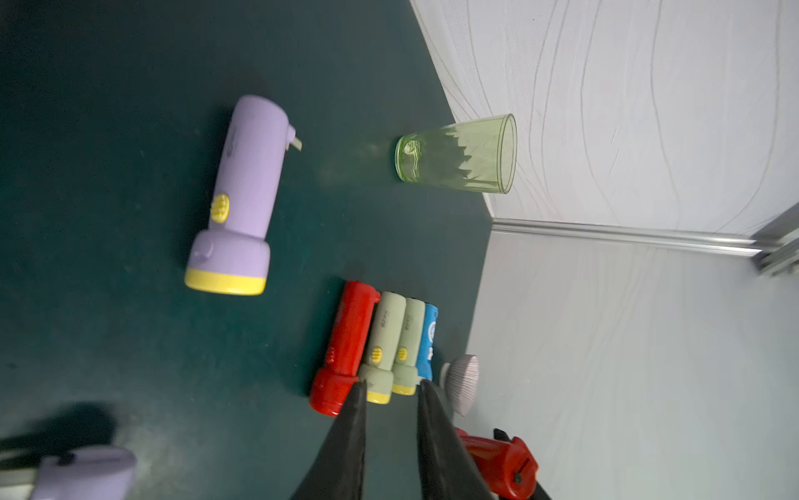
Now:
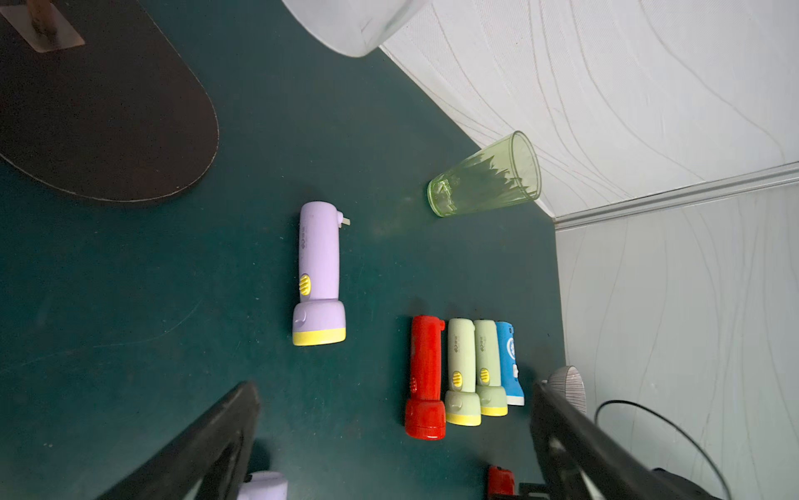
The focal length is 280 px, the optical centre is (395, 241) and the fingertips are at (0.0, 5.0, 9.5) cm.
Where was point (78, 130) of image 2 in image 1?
out of view
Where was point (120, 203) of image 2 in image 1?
out of view
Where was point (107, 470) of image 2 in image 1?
out of view
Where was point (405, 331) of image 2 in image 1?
[335, 294]
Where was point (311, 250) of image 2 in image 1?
[239, 162]
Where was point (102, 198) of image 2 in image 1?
out of view
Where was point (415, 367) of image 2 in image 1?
[337, 336]
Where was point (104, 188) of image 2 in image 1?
out of view
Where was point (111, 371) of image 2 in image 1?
out of view
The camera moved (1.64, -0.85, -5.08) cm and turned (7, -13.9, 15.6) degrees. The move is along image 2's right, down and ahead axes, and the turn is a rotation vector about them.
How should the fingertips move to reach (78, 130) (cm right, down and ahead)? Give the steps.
Match in image 1: out of view, so can't triangulate
Estimated depth ≈ 17.1 cm
Right of the camera ≈ -19.5 cm
Down from the camera ≈ -6.4 cm
From the fingertips = (right, down, depth) − fingertips = (-19.5, -6.4, 17.1) − (0.0, 5.0, 9.5) = (-19.5, -11.4, 7.6) cm
Would closing now pinch that exact spot? no
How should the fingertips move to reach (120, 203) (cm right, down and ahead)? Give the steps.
Match in image 1: out of view, so can't triangulate
Estimated depth ≈ 18.0 cm
Right of the camera ≈ -17.8 cm
Down from the camera ≈ -2.3 cm
From the fingertips = (right, down, depth) − fingertips = (-17.8, -2.3, 18.0) − (0.0, 5.0, 9.5) = (-17.8, -7.3, 8.5) cm
Would closing now pinch that exact spot? no
